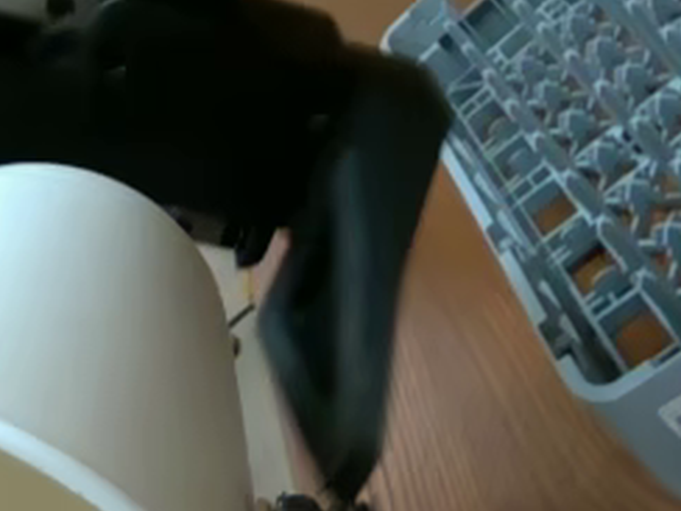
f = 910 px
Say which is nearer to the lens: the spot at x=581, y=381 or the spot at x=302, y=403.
The spot at x=302, y=403 is nearer.
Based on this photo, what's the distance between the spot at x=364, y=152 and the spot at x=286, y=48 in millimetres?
I'd say 27 mm.
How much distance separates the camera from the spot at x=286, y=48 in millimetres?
Its depth is about 178 mm.
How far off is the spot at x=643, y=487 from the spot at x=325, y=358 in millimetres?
It's about 422 mm.
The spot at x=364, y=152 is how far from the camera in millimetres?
The camera is 173 mm from the spot at x=364, y=152.
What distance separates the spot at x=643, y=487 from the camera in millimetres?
About 536 mm.
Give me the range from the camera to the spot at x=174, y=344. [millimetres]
The spot at x=174, y=344 sits about 96 mm away.
